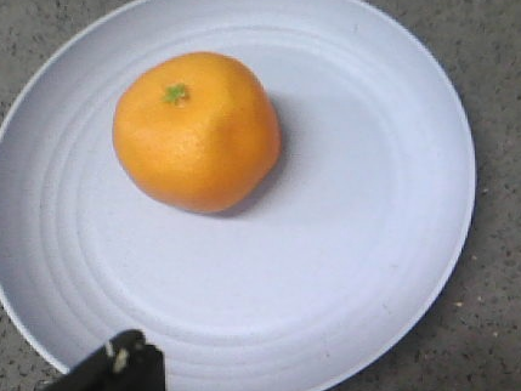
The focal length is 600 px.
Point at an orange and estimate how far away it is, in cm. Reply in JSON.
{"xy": [196, 120], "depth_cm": 25.0}
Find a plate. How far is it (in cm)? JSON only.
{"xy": [269, 298], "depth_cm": 27.9}
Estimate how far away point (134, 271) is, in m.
0.287
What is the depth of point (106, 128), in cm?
31.7
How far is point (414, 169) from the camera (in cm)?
29.6
